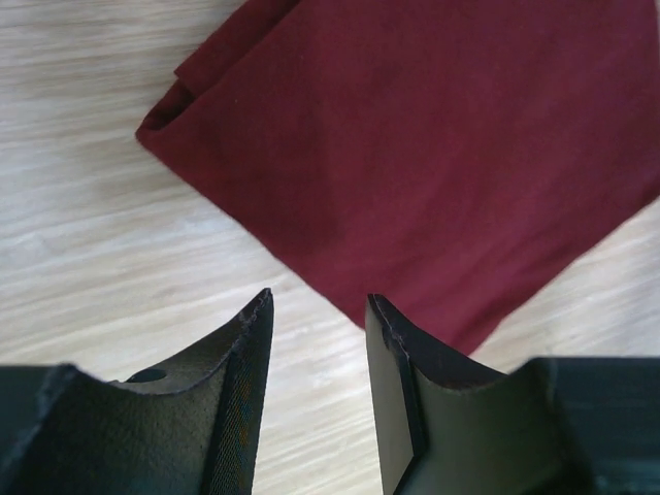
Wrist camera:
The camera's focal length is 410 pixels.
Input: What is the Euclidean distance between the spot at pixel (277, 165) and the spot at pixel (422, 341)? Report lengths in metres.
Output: 0.106 m
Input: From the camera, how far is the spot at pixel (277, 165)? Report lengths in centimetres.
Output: 17.3 cm
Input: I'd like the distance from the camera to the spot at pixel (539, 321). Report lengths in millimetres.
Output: 331 mm
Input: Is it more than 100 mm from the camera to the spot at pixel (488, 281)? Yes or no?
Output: yes
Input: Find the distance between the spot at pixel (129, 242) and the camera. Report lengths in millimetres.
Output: 176 mm
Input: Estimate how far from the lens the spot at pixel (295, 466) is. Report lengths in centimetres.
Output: 30.5 cm
